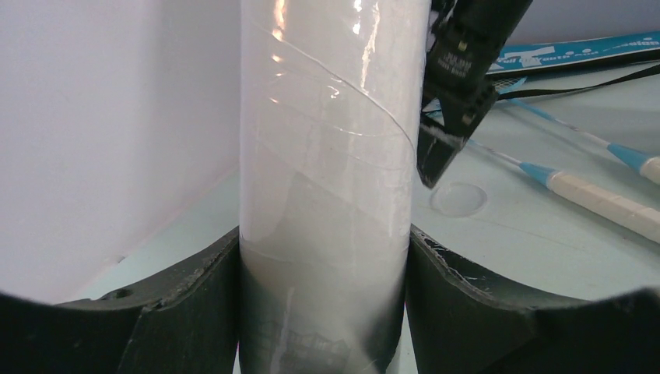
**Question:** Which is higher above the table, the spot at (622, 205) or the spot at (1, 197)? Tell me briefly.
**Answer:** It's the spot at (1, 197).

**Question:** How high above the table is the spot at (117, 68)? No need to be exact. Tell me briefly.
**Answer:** Its height is 26cm.

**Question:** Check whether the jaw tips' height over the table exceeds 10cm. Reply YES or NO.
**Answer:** YES

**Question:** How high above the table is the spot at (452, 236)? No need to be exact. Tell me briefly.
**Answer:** It's 0cm up.

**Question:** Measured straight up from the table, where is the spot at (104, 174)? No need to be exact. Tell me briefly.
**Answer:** Its height is 13cm.

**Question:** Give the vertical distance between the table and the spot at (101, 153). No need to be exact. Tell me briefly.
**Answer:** Its height is 16cm.

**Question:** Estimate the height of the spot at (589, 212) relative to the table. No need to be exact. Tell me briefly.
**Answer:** Its height is 0cm.

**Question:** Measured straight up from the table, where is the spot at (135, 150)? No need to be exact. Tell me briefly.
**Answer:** Its height is 14cm.

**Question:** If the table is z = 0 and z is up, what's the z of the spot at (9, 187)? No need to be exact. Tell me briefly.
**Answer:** It's 19cm up.

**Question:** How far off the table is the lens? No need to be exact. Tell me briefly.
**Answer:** It's 32cm up.

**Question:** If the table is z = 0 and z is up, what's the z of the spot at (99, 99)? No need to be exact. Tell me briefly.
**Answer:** Its height is 24cm.

